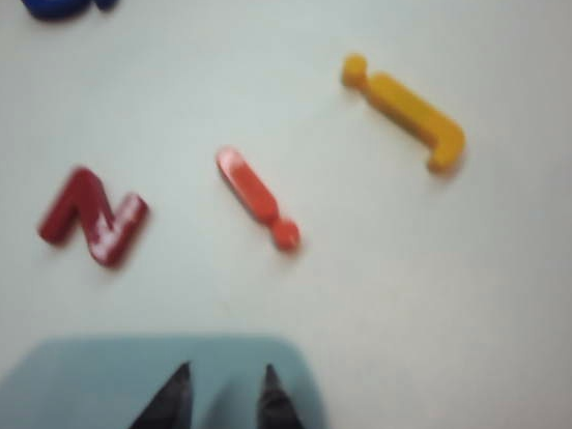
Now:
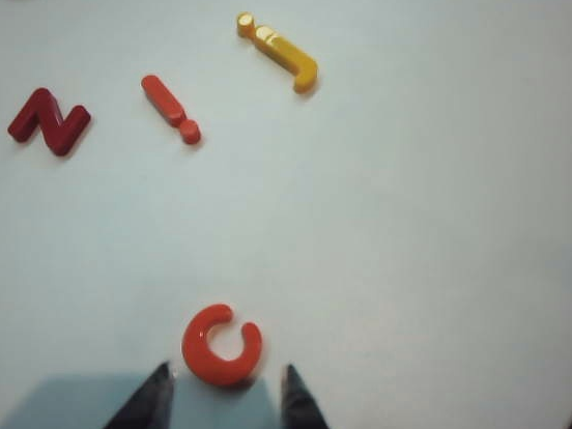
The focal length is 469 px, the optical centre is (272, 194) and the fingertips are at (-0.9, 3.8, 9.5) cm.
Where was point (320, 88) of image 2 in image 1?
[466, 166]
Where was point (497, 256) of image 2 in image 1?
out of view
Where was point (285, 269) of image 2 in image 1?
out of view
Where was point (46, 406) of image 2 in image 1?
out of view
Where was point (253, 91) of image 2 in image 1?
[369, 169]
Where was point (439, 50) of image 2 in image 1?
out of view
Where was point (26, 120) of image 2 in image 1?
[61, 214]
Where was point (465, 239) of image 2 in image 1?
out of view
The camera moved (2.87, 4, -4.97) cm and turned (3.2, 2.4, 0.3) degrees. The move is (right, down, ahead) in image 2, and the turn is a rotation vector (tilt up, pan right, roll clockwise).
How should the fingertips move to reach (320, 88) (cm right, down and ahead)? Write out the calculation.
Same point in image 1: (466, 166)
Lens distortion: small
Corrected for the turn = (466, 166) rotated by (-3.2, -2.4, -0.3) degrees = (443, 192)
Disparity in x = 443 − 320 = 123 px
Pixels from centre = 443 − 272 = 171 px
Depth = (focal length × move right − pixels from centre × move ahead) / disparity = (469 × 2.87 − 171 × (-4.97)) / 123 = (1346.03 − (-849.87)) / 123 = 2195.9 / 123 = 17.9 cm
Right of the camera = (x − centre x) × depth / focal length = (320 − 272) × 17.9 / 469 = 1.8 cm
Down from the camera = (y − centre y) × depth / focal length = (88 − 194) × 17.9 / 469 = -4.0 cm
From the fingertips = (right, down, depth) − fingertips = (1.8, -4.0, 17.9) − (-0.9, 3.8, 9.5) = (2.7, -7.8, 8.4) cm
Is that point where the fingertips would close? no
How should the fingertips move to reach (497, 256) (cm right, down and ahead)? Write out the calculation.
Same point in image 1: out of view, so can't triangulate
Depth by eye ≈ 15.5 cm
Right of the camera = (x − centre x) × depth / focal length = (497 − 272) × 15.5 / 469 = 7.4 cm
Down from the camera = (y − centre y) × depth / focal length = (256 − 194) × 15.5 / 469 = 2.0 cm
From the fingertips = (right, down, depth) − fingertips = (7.4, 2.0, 15.5) − (-0.9, 3.8, 9.5) = (8.3, -1.8, 6.0) cm
Is that point where the fingertips would close? no
